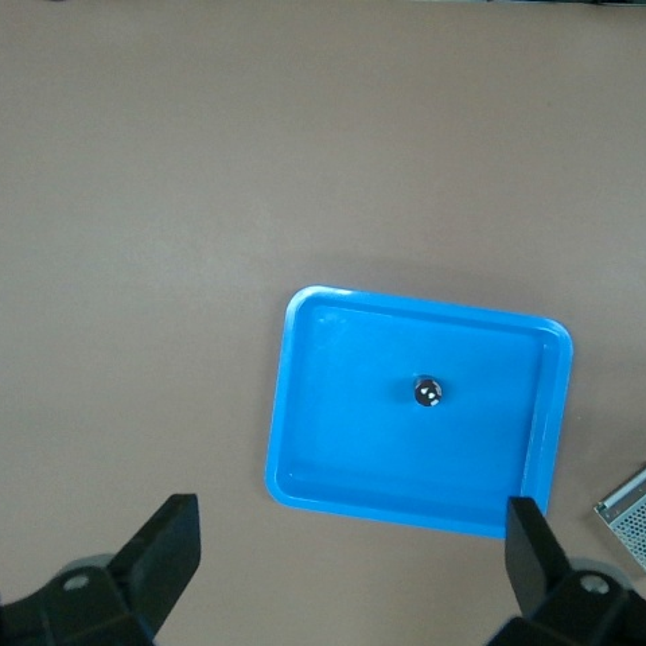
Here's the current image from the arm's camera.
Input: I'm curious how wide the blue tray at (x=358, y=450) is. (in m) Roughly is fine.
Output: Probably around 0.34 metres.
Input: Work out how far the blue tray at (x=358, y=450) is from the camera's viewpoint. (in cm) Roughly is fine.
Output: The blue tray at (x=358, y=450) sits about 64 centimetres away.
